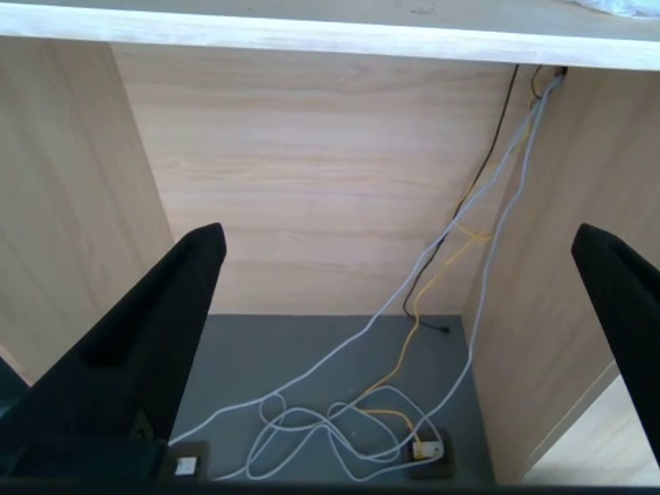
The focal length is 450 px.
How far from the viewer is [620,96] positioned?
22.74 inches

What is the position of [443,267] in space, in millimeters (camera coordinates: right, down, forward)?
(270, 51, 1077)

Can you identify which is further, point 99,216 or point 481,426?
point 481,426

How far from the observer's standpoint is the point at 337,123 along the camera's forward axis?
0.83 m

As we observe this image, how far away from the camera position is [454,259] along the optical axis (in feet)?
3.47

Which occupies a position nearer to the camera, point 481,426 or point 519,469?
point 519,469

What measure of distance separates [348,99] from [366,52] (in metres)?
0.53

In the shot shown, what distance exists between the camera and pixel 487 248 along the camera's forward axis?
1026 mm

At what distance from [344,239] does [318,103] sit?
323mm

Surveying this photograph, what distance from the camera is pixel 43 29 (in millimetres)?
289

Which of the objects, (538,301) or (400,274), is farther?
(400,274)

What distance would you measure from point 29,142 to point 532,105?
2.389 ft

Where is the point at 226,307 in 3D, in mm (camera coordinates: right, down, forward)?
(-256, 154, 1189)

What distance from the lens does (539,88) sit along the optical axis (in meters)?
0.75

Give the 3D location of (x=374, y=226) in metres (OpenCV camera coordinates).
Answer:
(0.098, -0.042, 0.995)

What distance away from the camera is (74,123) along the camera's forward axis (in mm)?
665

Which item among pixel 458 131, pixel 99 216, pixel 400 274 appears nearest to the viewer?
pixel 99 216

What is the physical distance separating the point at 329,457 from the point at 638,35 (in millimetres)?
939

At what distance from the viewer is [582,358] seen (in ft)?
2.11

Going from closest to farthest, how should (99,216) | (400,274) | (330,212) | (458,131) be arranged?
(99,216), (458,131), (330,212), (400,274)

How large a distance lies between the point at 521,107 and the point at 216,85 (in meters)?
0.52

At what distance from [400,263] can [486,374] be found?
0.32 metres

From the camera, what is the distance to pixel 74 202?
66.9 centimetres
